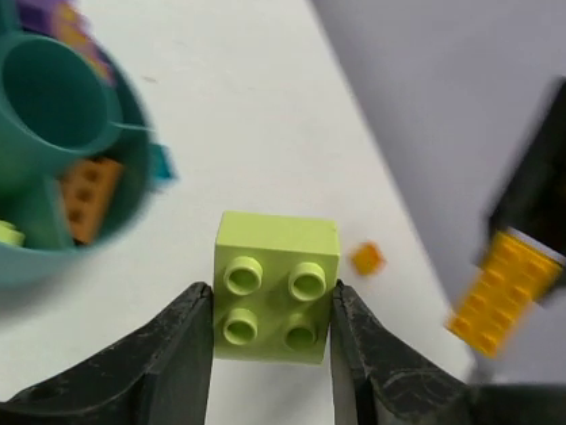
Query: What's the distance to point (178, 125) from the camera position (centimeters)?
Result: 49.3
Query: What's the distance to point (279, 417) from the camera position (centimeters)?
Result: 45.5
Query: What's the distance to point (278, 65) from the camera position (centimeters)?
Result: 66.7
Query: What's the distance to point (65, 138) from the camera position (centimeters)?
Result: 30.5
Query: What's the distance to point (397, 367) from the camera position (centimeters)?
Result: 8.6
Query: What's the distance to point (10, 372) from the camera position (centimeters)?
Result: 31.0
